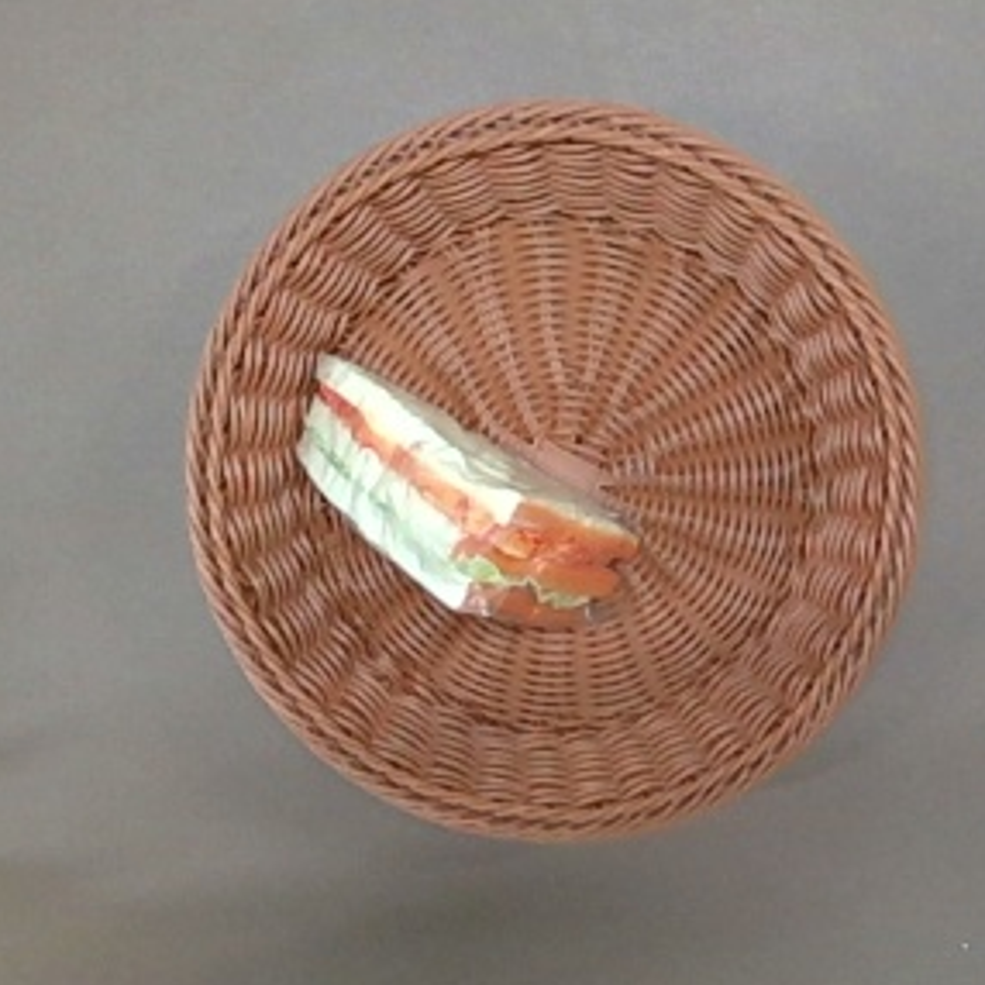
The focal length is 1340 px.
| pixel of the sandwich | (459, 494) |
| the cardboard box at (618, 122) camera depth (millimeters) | No cardboard box in this image. |
